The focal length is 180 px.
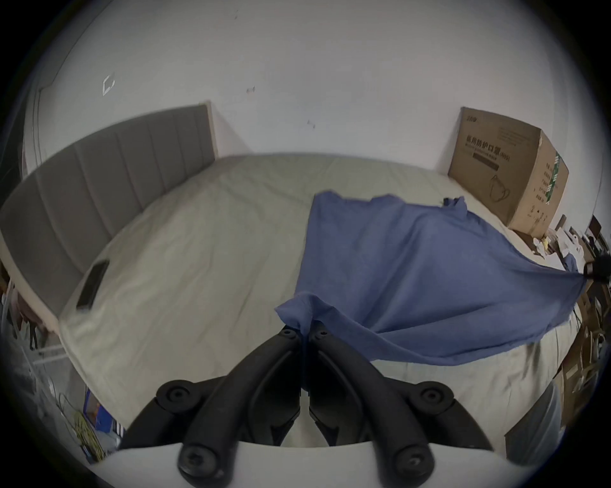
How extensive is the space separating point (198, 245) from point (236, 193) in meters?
0.242

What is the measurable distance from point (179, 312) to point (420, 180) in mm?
937

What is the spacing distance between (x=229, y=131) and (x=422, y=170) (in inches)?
45.01

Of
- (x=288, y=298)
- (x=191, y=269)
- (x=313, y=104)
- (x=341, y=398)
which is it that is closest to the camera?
(x=341, y=398)

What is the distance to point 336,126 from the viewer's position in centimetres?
84.5

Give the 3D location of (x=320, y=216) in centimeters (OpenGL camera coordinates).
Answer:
(3.3, 6.2, -39.6)

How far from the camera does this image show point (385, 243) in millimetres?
318

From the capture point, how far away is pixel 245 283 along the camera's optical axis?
265 millimetres

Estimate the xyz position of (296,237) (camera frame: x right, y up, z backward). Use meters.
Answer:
(-0.018, 0.014, -0.351)

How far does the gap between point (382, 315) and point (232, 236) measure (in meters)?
0.306

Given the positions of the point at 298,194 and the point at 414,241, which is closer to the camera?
the point at 414,241

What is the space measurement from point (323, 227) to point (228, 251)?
191mm

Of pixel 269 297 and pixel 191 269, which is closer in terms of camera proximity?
pixel 269 297

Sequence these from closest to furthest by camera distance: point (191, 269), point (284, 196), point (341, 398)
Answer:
point (341, 398)
point (191, 269)
point (284, 196)

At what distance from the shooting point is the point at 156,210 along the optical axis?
0.463 meters

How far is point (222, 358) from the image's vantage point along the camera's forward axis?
17.5 cm

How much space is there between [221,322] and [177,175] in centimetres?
75.0

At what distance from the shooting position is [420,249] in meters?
0.290

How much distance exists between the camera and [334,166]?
73.9cm

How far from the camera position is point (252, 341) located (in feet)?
0.648

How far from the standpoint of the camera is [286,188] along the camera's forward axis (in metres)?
0.535

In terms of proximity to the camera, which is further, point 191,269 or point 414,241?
point 414,241

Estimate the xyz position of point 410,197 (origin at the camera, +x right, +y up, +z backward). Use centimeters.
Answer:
(35.3, 16.0, -52.9)
